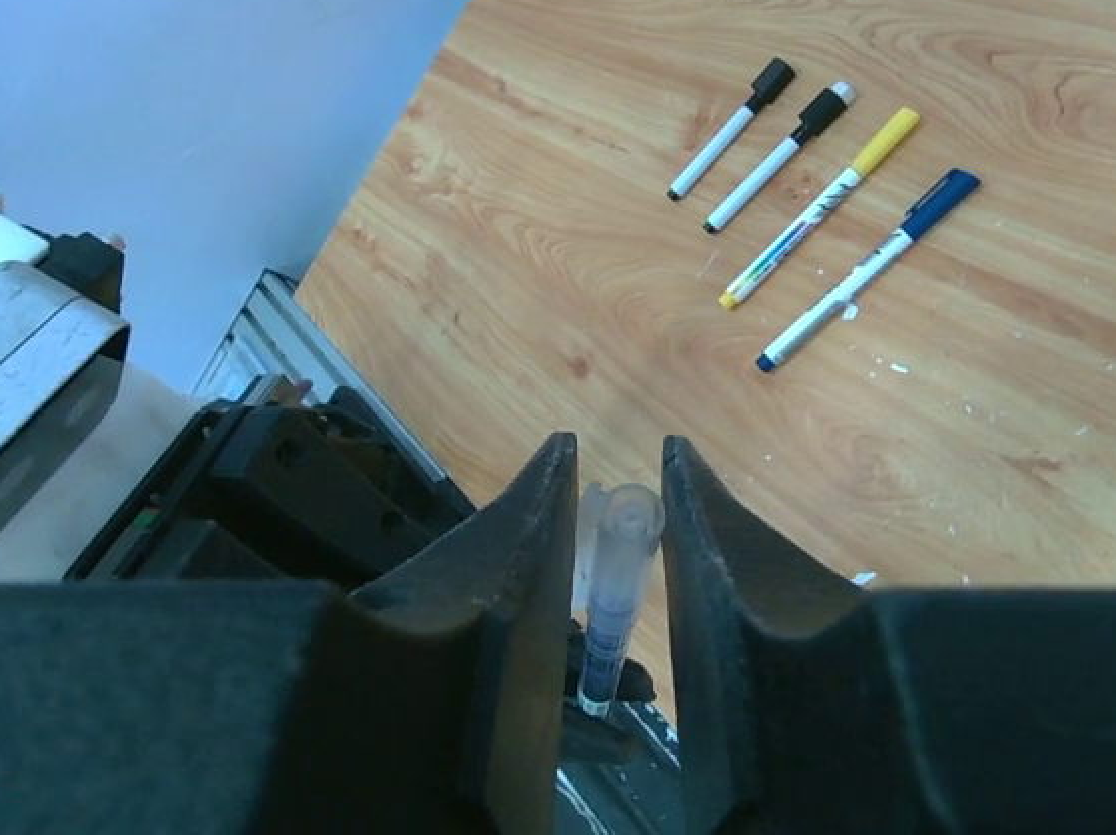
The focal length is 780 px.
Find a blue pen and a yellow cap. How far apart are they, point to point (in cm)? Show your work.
Blue pen: pixel (958, 183), depth: about 37.6 cm
Yellow cap: pixel (904, 119), depth: about 40.3 cm
Offset across the image: about 4.2 cm
Depth offset = 40.3 - 37.6 = 2.7 cm
Straight-line distance = sqrt(offset across the image^2 + depth offset^2) = sqrt(4.2^2 + 2.7^2) = 5.0 cm
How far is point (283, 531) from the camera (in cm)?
17.9
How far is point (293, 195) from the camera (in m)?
0.736
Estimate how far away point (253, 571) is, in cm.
16.8
